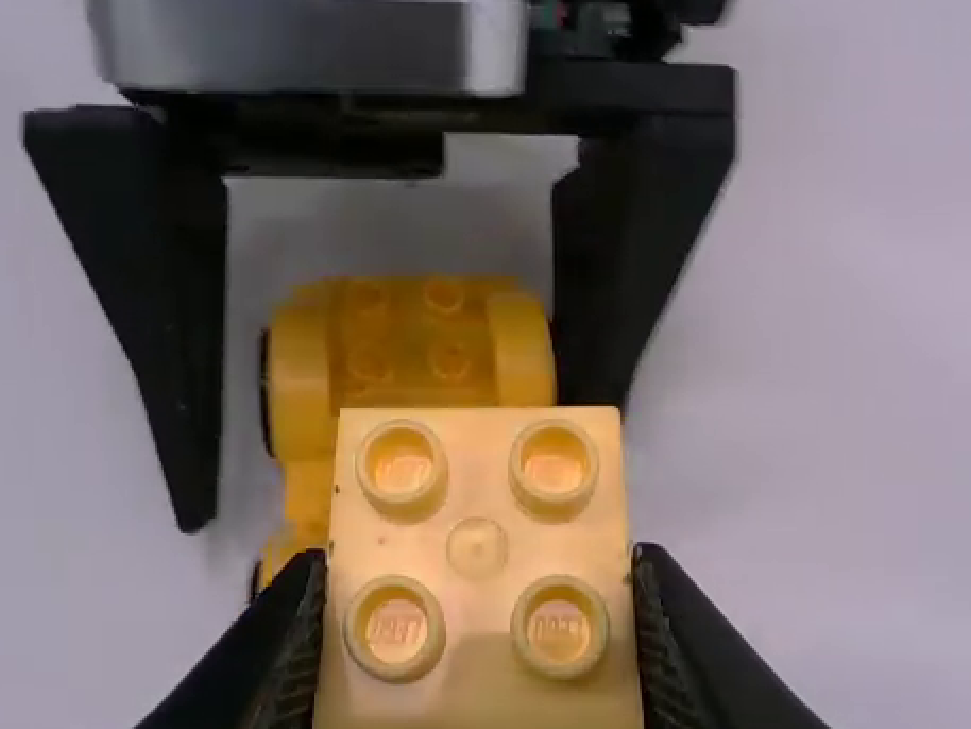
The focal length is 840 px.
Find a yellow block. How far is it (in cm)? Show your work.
Pixel: (479, 662)
Edge pixels: (328, 599), (629, 599)
Size in the image = 629 - 328 = 301 px
Actual size ≈ 3.1 cm
Distance = focal length × actual size / size in the image = 840 × 3.1 / 301 = 8.7 cm
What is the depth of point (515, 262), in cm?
21.2
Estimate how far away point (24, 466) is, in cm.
17.5
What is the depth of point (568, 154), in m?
0.234
